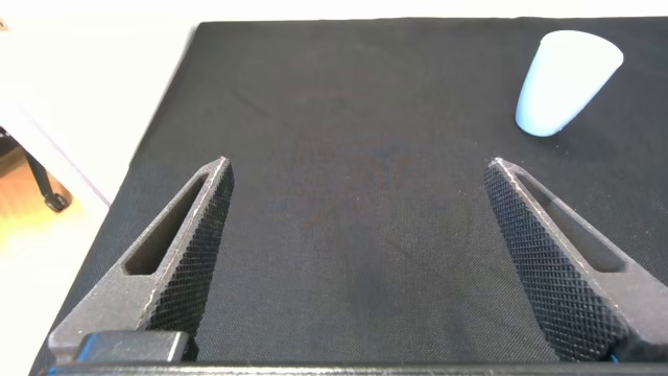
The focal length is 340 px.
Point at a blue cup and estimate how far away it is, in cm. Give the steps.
Pixel: (565, 77)
Endpoints: (534, 57), (587, 103)
Size in the image = sqrt((587 - 534)^2 + (103 - 57)^2) = 70 px
Physical size: about 7.5 cm
Depth = focal length * physical size / size in the image = 340 * 7.5 / 70 = 36.4 cm
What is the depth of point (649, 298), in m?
0.068
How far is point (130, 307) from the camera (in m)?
0.069
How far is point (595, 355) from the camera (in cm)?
7.1
